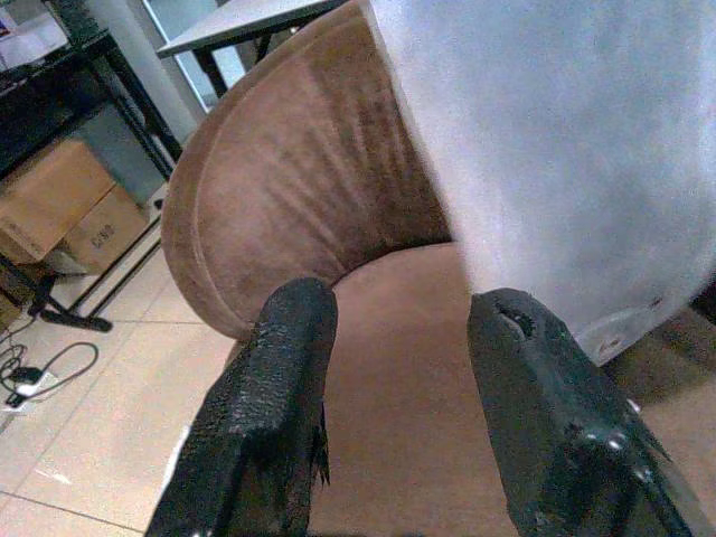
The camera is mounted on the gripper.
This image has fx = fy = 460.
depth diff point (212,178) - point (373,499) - 0.16 m
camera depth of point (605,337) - 0.36 m
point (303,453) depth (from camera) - 0.07 m
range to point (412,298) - 0.67 m
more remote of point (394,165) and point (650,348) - Point (394,165)
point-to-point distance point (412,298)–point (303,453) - 0.61 m
